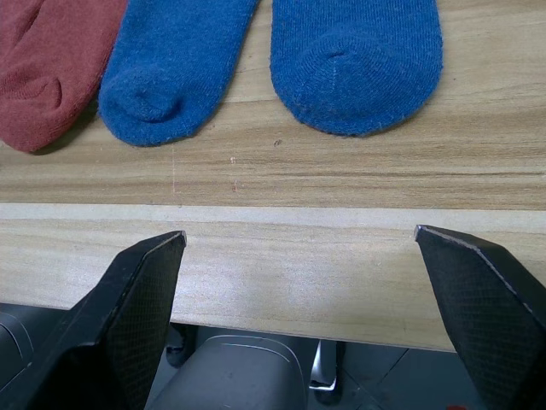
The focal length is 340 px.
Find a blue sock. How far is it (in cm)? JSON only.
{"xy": [357, 63], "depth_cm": 14.7}
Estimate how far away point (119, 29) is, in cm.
21.1
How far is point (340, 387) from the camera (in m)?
0.80
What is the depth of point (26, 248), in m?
0.18
